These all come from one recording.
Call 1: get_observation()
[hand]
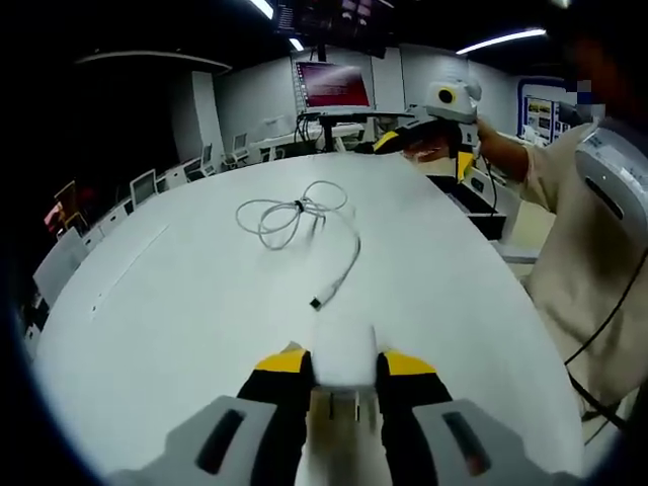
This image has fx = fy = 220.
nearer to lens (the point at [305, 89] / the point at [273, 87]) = point at [305, 89]
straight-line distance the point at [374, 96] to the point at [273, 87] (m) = 2.02
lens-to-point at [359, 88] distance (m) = 0.76
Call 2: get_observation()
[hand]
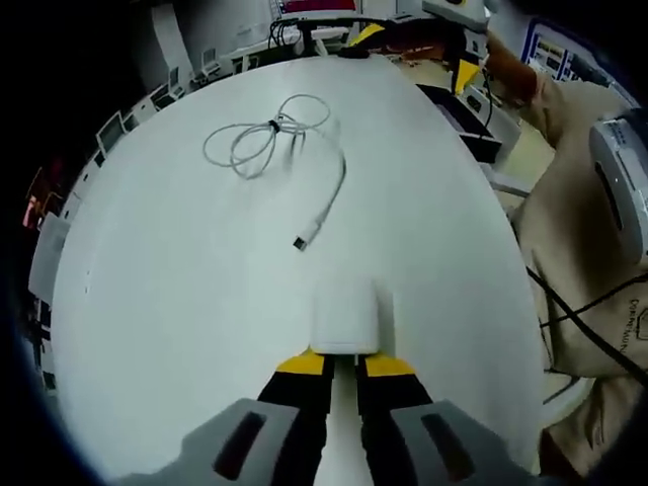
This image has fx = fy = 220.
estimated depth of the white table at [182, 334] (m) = 0.13
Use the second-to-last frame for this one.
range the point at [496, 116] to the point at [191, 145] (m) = 6.07
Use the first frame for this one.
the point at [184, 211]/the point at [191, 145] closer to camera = point at [184, 211]
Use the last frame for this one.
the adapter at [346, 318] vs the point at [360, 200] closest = adapter at [346, 318]
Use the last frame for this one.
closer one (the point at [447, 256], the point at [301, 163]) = point at [447, 256]
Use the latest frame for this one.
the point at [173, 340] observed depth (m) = 0.13
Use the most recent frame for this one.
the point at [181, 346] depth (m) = 0.13
